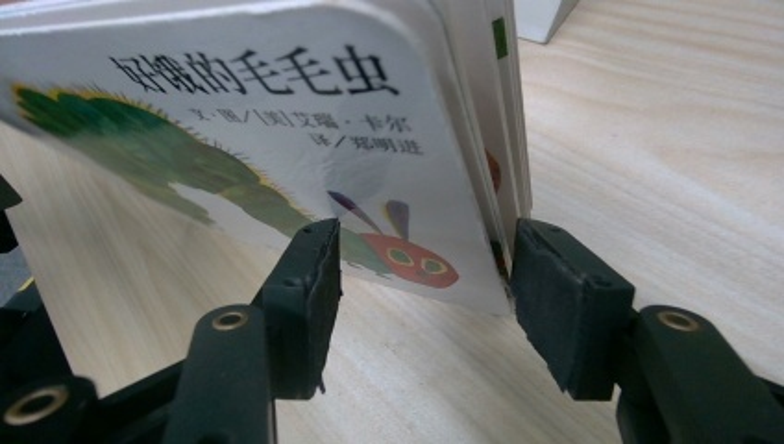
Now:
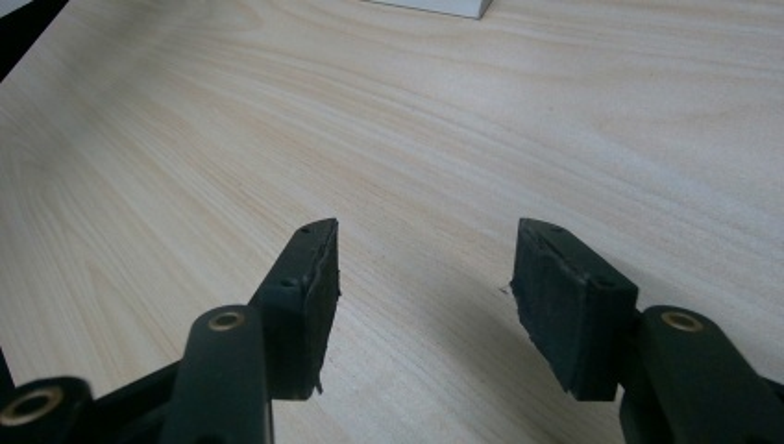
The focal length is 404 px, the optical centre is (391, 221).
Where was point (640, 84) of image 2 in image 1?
[702, 120]
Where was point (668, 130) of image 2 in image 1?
[728, 165]
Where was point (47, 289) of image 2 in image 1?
[99, 266]
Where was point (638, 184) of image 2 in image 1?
[698, 212]
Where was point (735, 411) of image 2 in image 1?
on the gripper
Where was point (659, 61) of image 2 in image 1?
[720, 101]
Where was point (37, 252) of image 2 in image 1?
[88, 229]
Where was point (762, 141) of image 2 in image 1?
out of view
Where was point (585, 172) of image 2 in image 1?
[647, 197]
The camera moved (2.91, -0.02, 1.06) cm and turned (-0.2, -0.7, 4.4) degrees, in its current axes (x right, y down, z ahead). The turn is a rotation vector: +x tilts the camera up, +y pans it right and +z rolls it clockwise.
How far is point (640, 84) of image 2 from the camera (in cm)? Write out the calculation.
In image 1: (702, 120)
Lens distortion: small
Corrected for the turn = (702, 120) rotated by (0.2, 0.7, -4.4) degrees = (701, 94)
Disparity in x = 701 − 640 = 61 px
Pixels from centre = 701 − 391 = 310 px
Depth = (focal length × move right − pixels from centre × move ahead) / disparity = (404 × 2.91 − 310 × 1.06) / 61 = (1175.64 − 328.6) / 61 = 847.04 / 61 = 13.9 cm
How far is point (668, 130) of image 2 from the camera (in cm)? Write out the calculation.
In image 1: (728, 165)
Lens distortion: small
Corrected for the turn = (728, 165) rotated by (0.2, 0.7, -4.4) degrees = (731, 137)
Disparity in x = 731 − 668 = 63 px
Pixels from centre = 731 − 391 = 340 px
Depth = (focal length × move right − pixels from centre × move ahead) / disparity = (404 × 2.91 − 340 × 1.06) / 63 = (1175.64 − 360.4) / 63 = 815.24 / 63 = 12.9 cm
